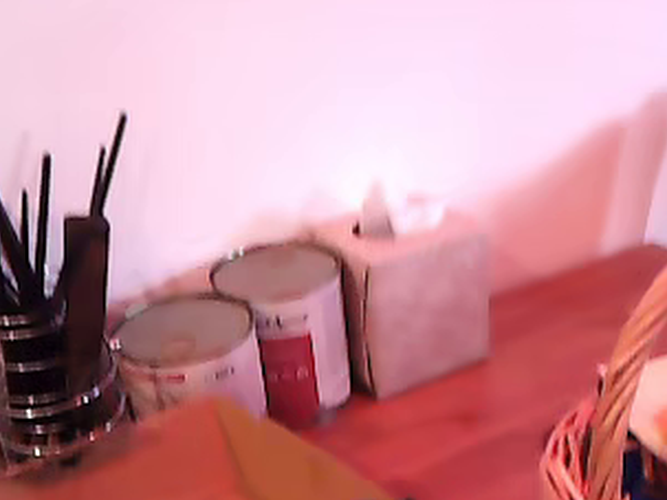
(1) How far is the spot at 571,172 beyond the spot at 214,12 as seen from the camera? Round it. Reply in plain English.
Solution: It's 23 centimeters farther away.
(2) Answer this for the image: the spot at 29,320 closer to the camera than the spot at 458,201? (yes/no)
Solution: yes
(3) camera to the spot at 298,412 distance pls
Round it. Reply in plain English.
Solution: The depth is 75 centimeters.
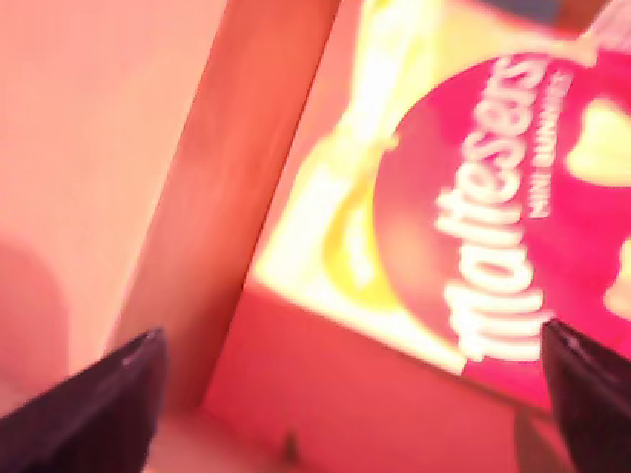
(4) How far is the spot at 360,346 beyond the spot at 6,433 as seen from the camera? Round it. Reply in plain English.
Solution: It's 15 centimeters farther away.
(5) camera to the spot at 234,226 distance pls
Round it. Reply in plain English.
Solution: The depth is 25 centimeters.
